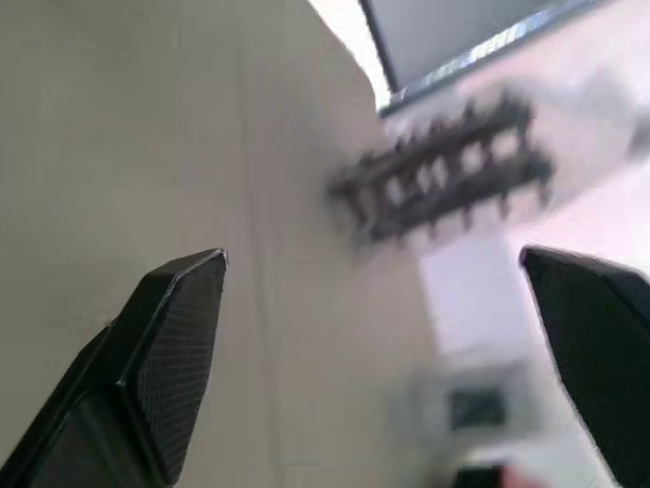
Q: depth check: the surface at (430, 175) vs the surface at (633, 366), which is farther
A: The more distant is the surface at (430, 175).
Q: depth check: the surface at (617, 476) vs the surface at (279, 470), which is farther
A: The more distant is the surface at (279, 470).
Q: depth check: the surface at (132, 340) vs the surface at (514, 195), which is farther
A: The more distant is the surface at (514, 195).
Q: Distance from the surface at (514, 195) to the surface at (633, 366)?
A: Roughly 0.409 m in a straight line.
Q: Depth estimate for the surface at (559, 263), please.
A: It's about 0.088 m away.
Q: What's the straight distance from the surface at (430, 175) over to the surface at (617, 476)?
A: roughly 0.406 m
Q: Any idea how far the surface at (132, 340) is from the surface at (279, 470)?
A: That's roughly 0.207 m.
